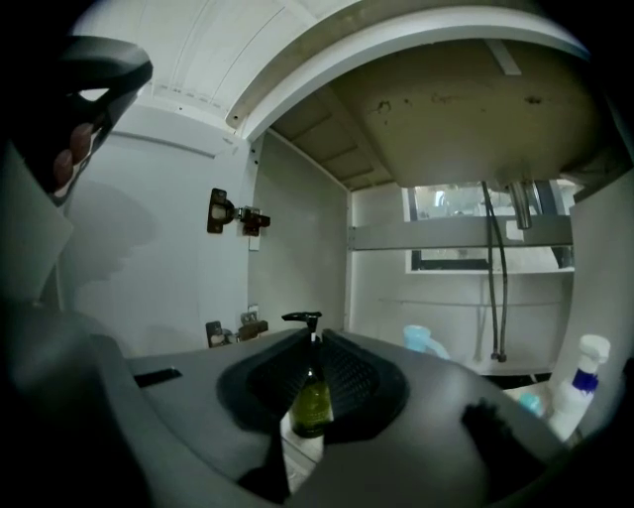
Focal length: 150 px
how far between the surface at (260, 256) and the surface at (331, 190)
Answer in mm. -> 322 mm
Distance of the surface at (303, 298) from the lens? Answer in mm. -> 347 mm
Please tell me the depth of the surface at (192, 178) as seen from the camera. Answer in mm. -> 147 mm
